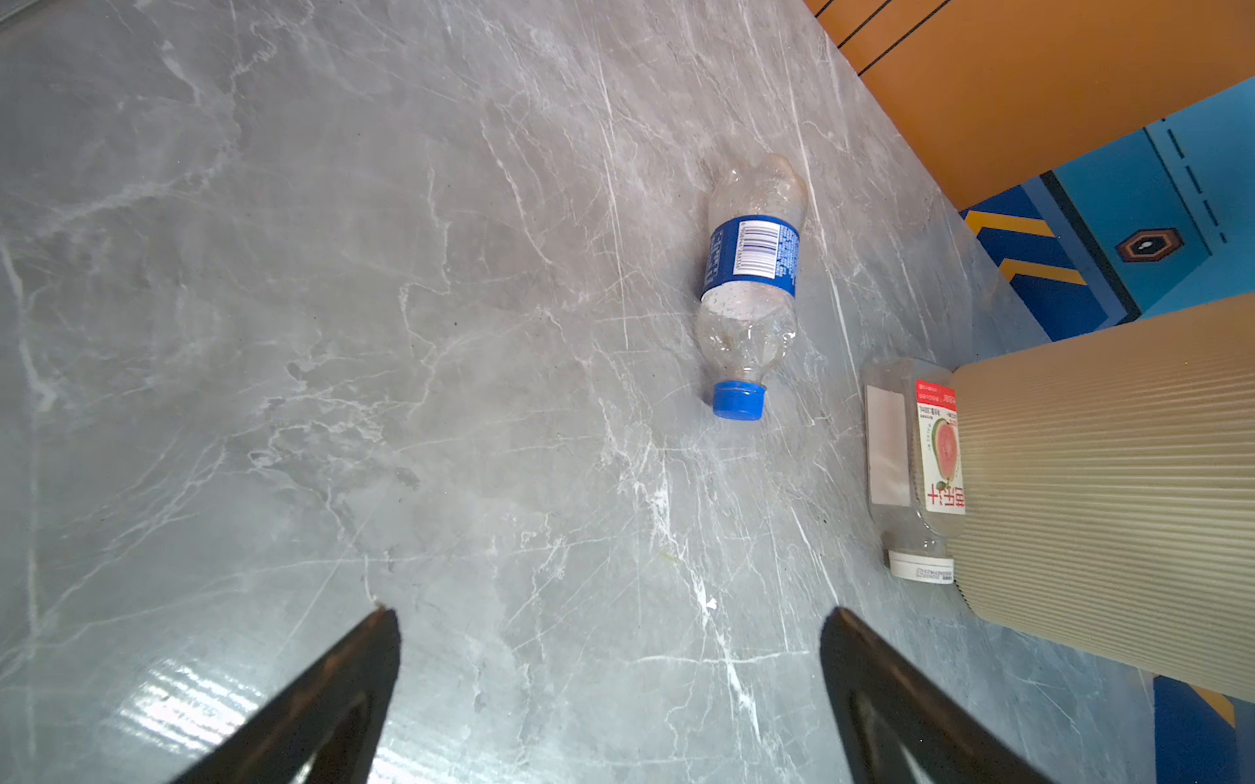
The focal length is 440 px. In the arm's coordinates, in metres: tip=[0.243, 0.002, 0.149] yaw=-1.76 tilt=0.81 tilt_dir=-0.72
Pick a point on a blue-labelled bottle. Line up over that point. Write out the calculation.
Blue-labelled bottle: pixel (747, 322)
Spot straight below the gripper: (474, 552)
Error right in the picture ≈ 0.141 m
Error up in the picture ≈ 0.119 m
Picture right, in the arm's axes = (cos(yaw), sin(yaw)) = (cos(-1.76), sin(-1.76)) = (-0.188, -0.982)
Picture up, in the arm's axes = (-sin(yaw), cos(yaw)) = (0.982, -0.188)
Move = error right × picture right + error up × picture up = 0.141 × (-0.188, -0.982) + 0.119 × (0.982, -0.188) = (0.090, -0.161) m
Goal = tip + move = (0.243, 0.002) + (0.090, -0.161) = (0.333, -0.159) m
Length of the move = √(0.090² + (-0.161)²) = 0.184 m
Lined up to begin with (within 0.02 m)? 0.184 ≥ 0.02, so no
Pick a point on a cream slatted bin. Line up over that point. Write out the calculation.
Cream slatted bin: pixel (1104, 548)
Spot straight below the gripper: (474, 552)
Error right in the picture ≈ 0.384 m
Error up in the picture ≈ -0.010 m
Picture right, in the arm's axes = (cos(yaw), sin(yaw)) = (cos(-1.76), sin(-1.76)) = (-0.188, -0.982)
Picture up, in the arm's axes = (-sin(yaw), cos(yaw)) = (0.982, -0.188)
Move = error right × picture right + error up × picture up = 0.384 × (-0.188, -0.982) + (-0.010) × (0.982, -0.188) = (-0.082, -0.375) m
Goal = tip + move = (0.243, 0.002) + (-0.082, -0.375) = (0.161, -0.373) m
Length of the move = √((-0.082)² + (-0.375)²) = 0.384 m
Lined up to begin with (within 0.02 m)? 0.384 ≥ 0.02, so no
